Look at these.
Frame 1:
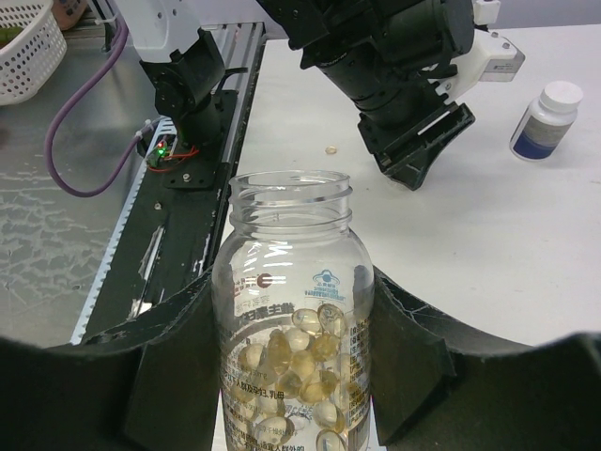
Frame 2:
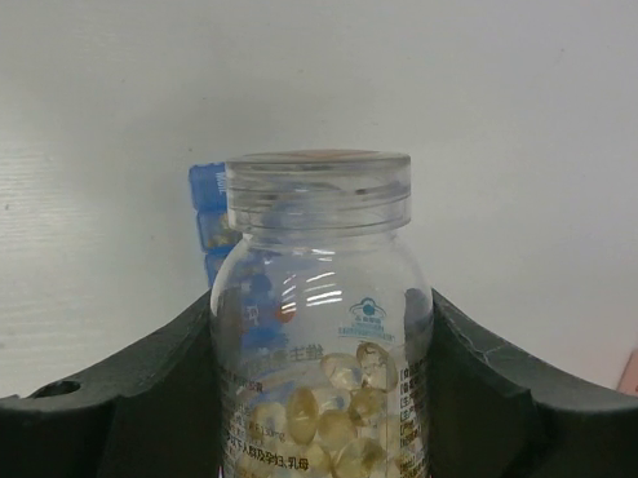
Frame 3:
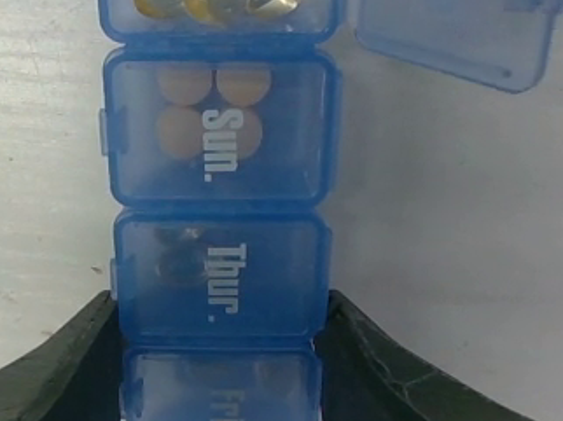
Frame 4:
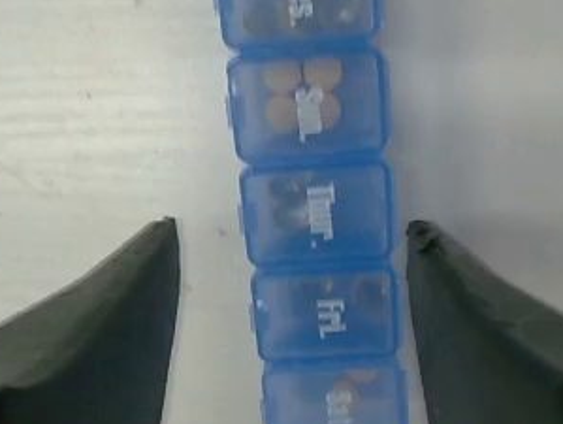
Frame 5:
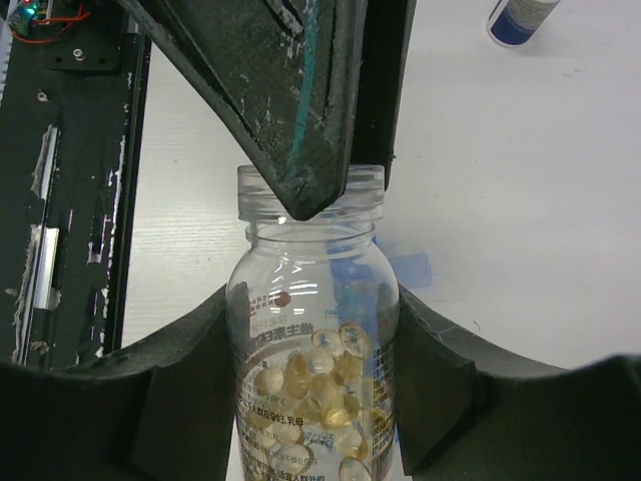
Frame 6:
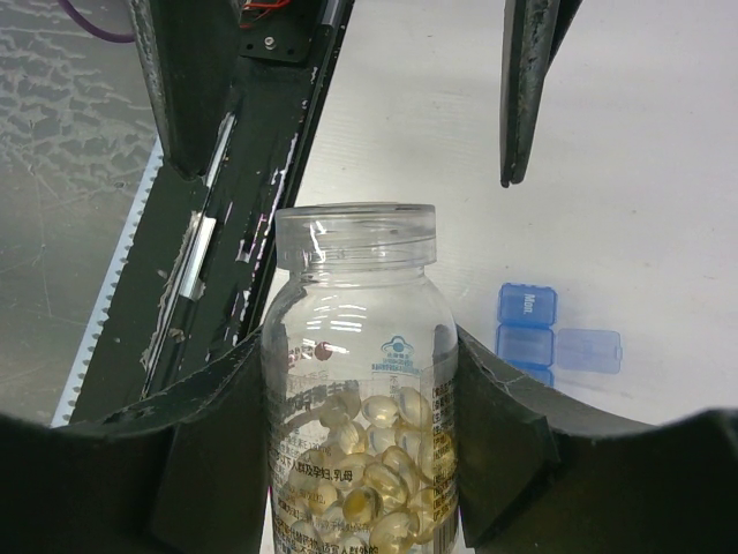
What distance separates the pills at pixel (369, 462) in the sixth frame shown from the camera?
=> 9.5 cm
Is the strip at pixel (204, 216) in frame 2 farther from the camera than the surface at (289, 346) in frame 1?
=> yes
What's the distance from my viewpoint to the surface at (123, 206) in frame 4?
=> 21.2 cm
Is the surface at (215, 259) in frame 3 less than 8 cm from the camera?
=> no
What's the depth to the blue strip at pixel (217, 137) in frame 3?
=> 11.4 cm
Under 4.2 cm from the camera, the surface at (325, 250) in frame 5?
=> no
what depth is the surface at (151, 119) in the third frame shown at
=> 11.2 cm
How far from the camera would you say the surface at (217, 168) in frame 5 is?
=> 36.5 cm
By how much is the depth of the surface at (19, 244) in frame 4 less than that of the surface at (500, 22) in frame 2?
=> 25.3 cm
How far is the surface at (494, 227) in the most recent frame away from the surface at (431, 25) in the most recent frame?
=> 20.2 cm
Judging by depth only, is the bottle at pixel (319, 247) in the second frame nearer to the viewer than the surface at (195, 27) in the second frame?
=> yes
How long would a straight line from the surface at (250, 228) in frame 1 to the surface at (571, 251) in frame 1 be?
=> 41.7 cm
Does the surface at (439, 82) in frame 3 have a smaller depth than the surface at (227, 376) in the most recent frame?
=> no
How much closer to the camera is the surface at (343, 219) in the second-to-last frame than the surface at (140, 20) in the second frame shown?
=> 25.3 cm
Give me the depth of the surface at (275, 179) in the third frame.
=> 11.7 cm
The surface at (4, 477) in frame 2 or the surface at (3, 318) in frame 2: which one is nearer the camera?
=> the surface at (4, 477) in frame 2
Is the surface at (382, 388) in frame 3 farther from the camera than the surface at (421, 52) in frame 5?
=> no
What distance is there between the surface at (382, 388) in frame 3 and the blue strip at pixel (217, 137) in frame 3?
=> 4.9 cm
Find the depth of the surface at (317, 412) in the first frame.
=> 10.1 cm
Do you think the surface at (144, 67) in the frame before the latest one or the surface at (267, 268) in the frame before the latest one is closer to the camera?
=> the surface at (267, 268) in the frame before the latest one
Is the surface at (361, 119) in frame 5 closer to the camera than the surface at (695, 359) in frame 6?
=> yes
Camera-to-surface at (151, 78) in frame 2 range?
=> 34.6 cm
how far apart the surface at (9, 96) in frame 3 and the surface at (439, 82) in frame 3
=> 8.4 cm
